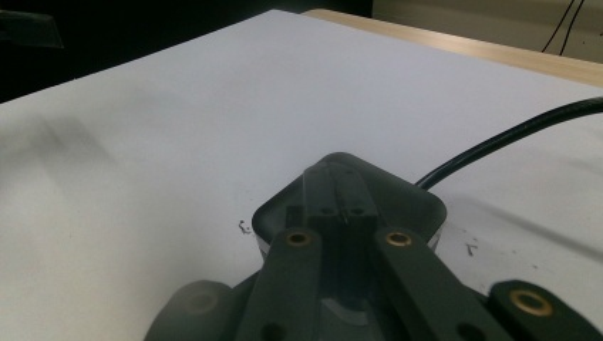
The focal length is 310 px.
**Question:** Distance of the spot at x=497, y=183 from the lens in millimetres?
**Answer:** 197

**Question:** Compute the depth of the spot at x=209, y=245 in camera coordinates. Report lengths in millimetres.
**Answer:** 187

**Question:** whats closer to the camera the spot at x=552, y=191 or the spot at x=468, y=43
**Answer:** spot at x=552, y=191

